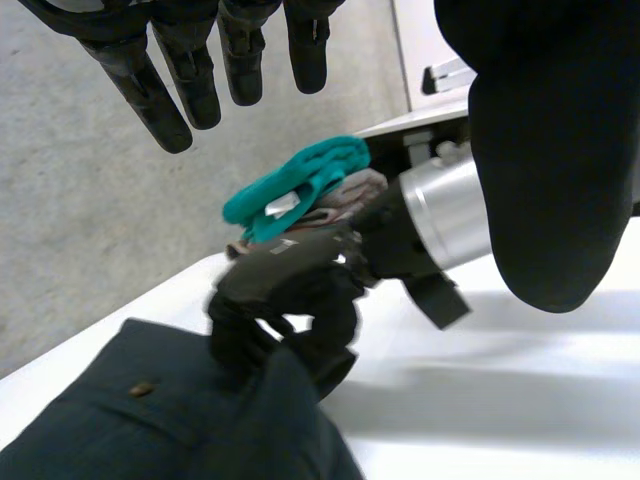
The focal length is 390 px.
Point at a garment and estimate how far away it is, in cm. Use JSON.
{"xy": [316, 169], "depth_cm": 54.0}
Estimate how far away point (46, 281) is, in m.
0.61
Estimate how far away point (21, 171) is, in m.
0.59
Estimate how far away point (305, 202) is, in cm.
53.9
